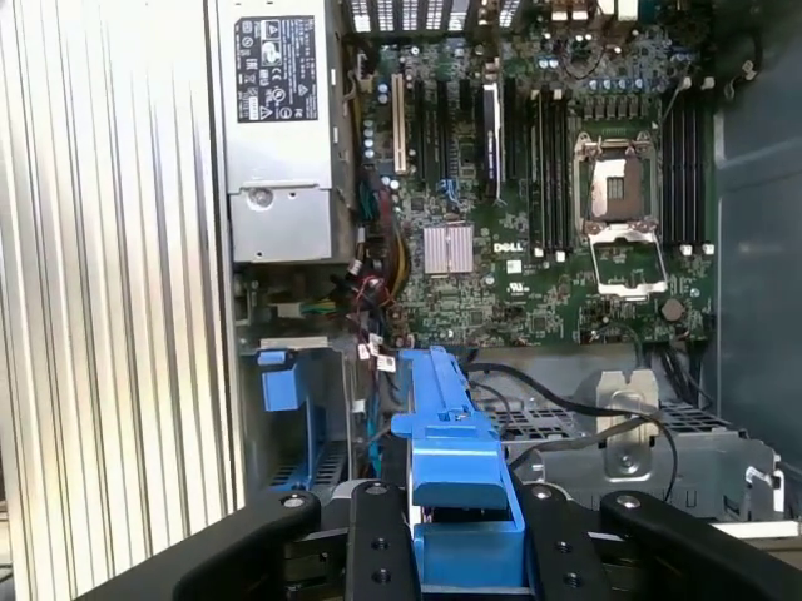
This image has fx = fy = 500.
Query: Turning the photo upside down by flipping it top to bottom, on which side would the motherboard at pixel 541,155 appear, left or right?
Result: Right.
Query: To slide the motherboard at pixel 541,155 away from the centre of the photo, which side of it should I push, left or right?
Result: Left.
